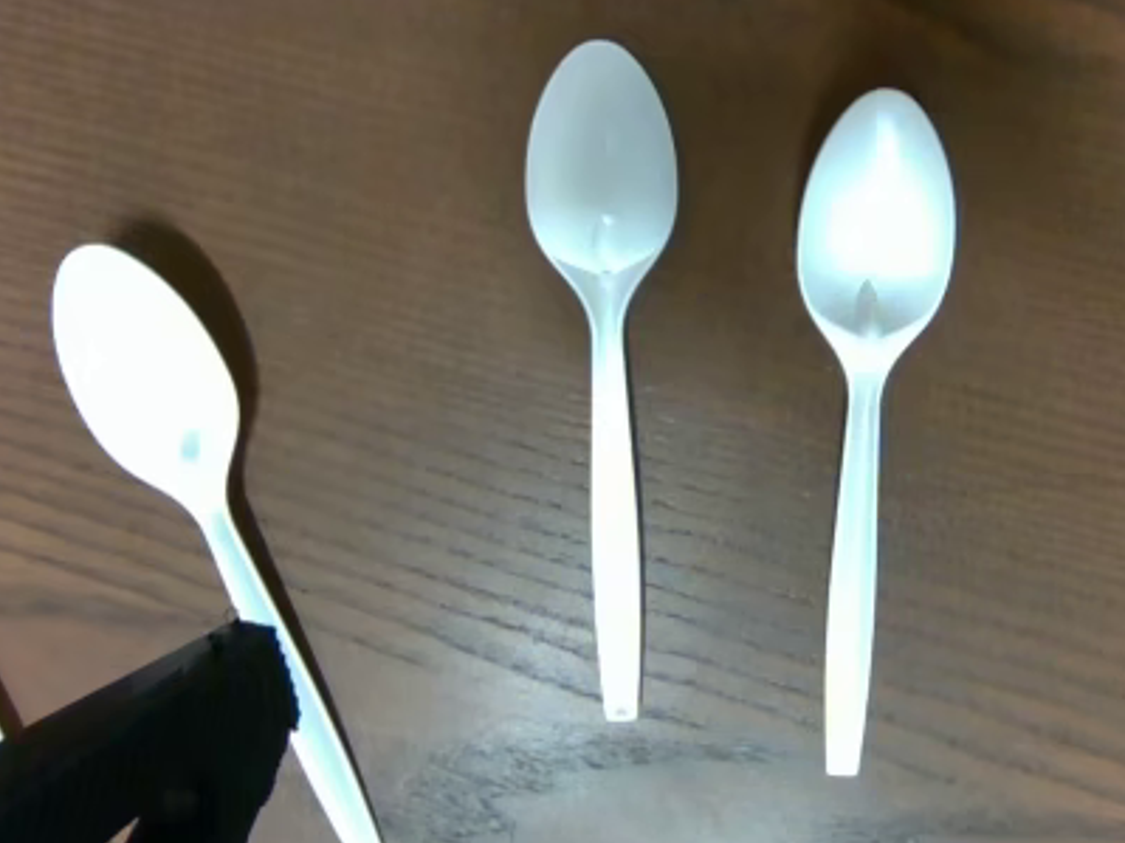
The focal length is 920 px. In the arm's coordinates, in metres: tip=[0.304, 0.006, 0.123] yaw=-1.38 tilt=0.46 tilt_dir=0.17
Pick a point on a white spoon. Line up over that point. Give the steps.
White spoon: at (599, 142)
Going straight down, the gripper lands at: (692, 486)
Error right in the image ~ -0.022 m
Error up in the image ~ 0.085 m
Image right, in the arm's axes = (cos(yaw), sin(yaw)) = (cos(-1.38), sin(-1.38)) = (0.190, -0.982)
Image up, in the arm's axes = (-sin(yaw), cos(yaw)) = (0.982, 0.190)
Move = error right * image right + error up * image up = -0.022 * (0.190, -0.982) + 0.085 * (0.982, 0.190) = (0.079, 0.038) m
Target = tip + move = (0.304, 0.006) + (0.079, 0.038) = (0.383, 0.044) m
Distance to move = sqrt(0.079**2 + 0.038**2) = 0.088 m
Lined up already (within 0.02 m)? 0.088 >= 0.02, so no
